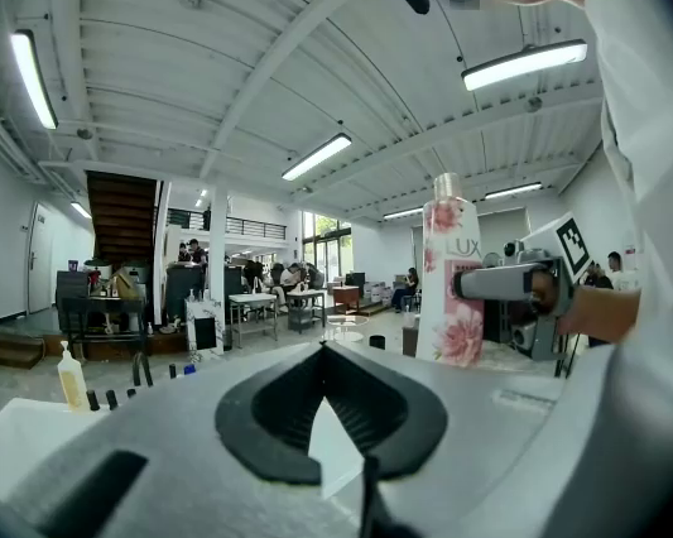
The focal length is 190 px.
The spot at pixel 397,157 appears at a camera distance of 228.3 centimeters.
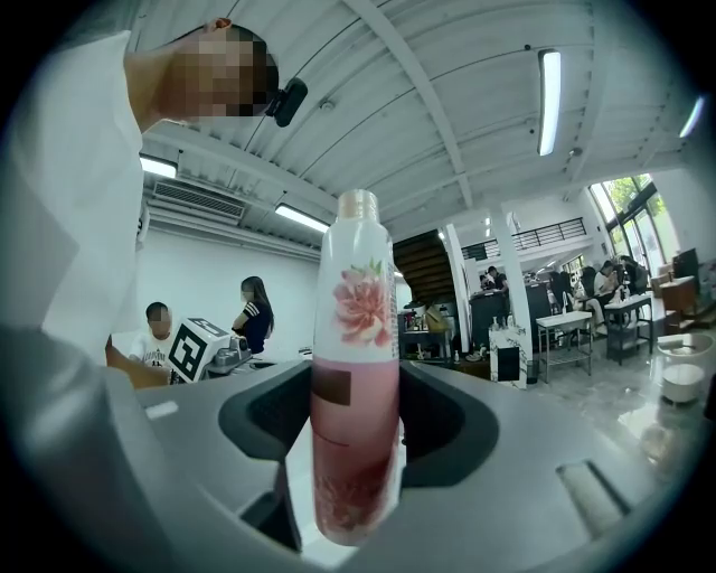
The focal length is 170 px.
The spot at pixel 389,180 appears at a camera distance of 208.3 centimeters.
